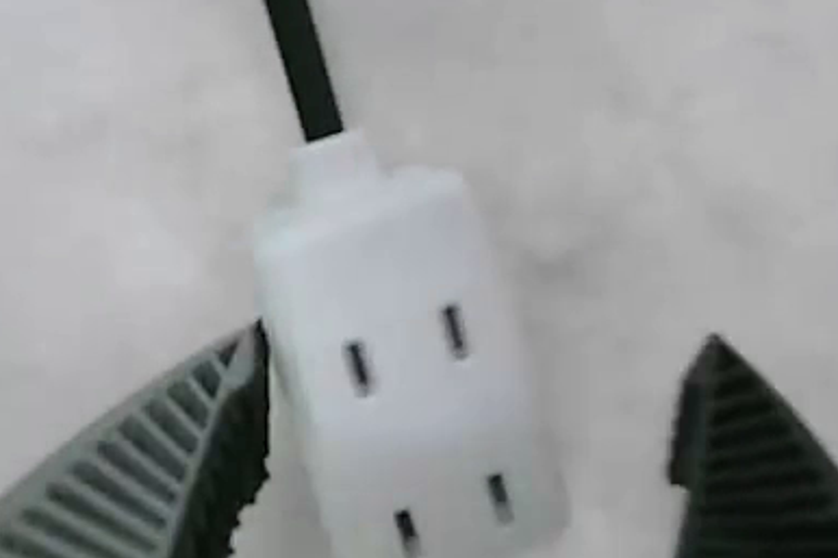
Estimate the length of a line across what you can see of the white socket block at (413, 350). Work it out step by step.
True span ≈ 3.0 cm
Endpoints: (285, 392), (514, 319)
Span in pixels = √((514 - 285)² + (392 - 319)²) = 240 px
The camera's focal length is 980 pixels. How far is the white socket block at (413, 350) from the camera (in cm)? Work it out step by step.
Distance = focal length × true span / span in pixels = 980 × 3.0 / 240 = 12.2 cm
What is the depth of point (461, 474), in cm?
12.4
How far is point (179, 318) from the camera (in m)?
0.15
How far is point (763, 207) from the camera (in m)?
0.13
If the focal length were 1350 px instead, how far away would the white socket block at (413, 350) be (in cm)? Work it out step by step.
Distance = focal length × true span / span in pixels = 1350 × 3.0 / 240 = 16.9 cm
